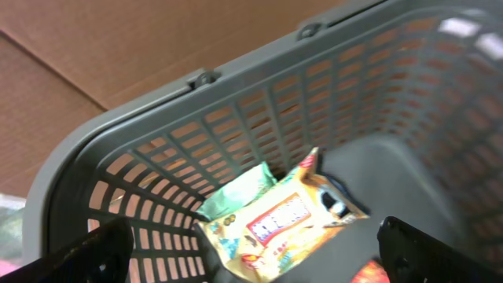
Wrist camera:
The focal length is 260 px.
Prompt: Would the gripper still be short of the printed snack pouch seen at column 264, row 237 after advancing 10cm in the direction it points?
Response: Yes

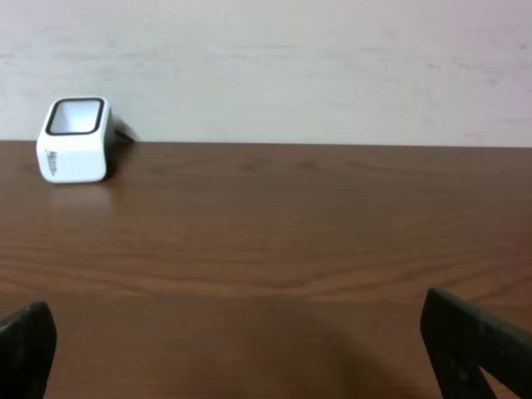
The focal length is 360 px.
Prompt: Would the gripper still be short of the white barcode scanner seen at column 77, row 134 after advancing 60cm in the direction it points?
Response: No

